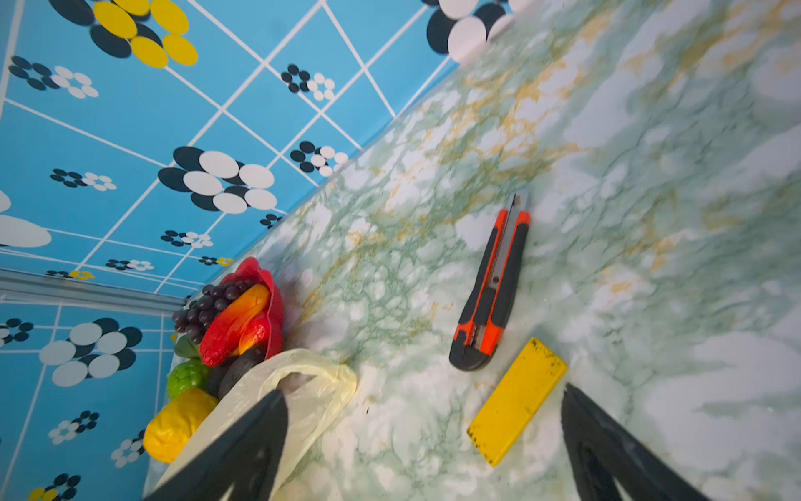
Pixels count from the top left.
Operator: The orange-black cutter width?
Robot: 1.4 inches
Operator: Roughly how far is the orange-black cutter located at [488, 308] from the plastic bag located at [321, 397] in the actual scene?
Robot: 9.2 inches
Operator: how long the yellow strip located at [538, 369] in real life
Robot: 3.5 inches
